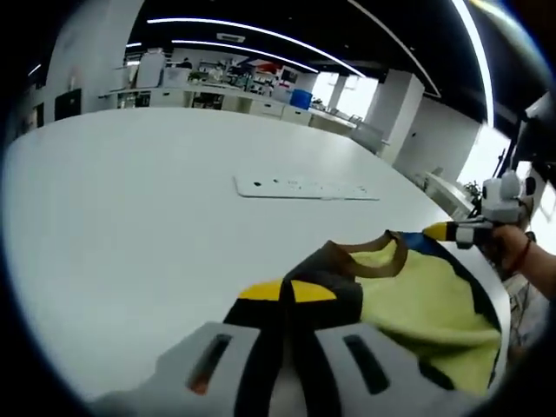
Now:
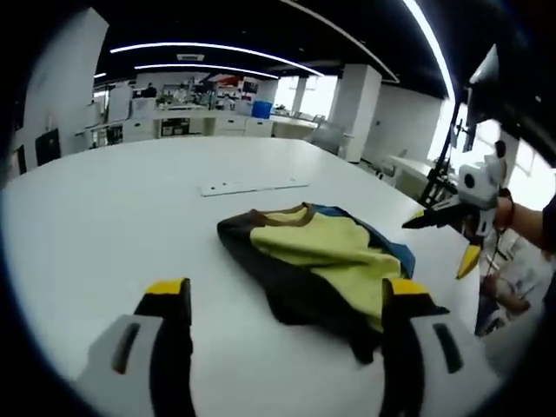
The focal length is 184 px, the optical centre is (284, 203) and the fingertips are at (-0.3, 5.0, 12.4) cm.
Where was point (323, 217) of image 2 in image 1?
[418, 258]
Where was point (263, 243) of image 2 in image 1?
[379, 328]
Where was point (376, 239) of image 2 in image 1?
[480, 297]
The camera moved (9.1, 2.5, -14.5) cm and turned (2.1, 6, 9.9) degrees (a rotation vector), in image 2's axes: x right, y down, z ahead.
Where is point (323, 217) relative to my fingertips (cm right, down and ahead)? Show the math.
In image 1: (418, 258)
Lens distortion: too large to triangulate
Depth ≈ 36.7 cm
Right of the camera ≈ 7.9 cm
Down from the camera ≈ 2.9 cm
Offset = (right, down, depth) − fingertips = (7.9, 2.9, 36.7) − (-0.3, 5.0, 12.4) = (8.2, -2.1, 24.3) cm
Would the fingertips close on that exact spot? no
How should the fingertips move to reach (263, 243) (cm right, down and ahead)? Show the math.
In image 1: (379, 328)
Lens distortion: too large to triangulate
Depth ≈ 24.2 cm
Right of the camera = (x − centre x) × depth ÷ focal length = (263 − 284) × 24.2 ÷ 184 = -2.8 cm
Down from the camera = (y − centre y) × depth ÷ focal length = (243 − 203) × 24.2 ÷ 184 = 5.3 cm
Offset = (right, down, depth) − fingertips = (-2.8, 5.3, 24.2) − (-0.3, 5.0, 12.4) = (-2.5, 0.3, 11.8) cm
Would the fingertips close on that exact spot? no
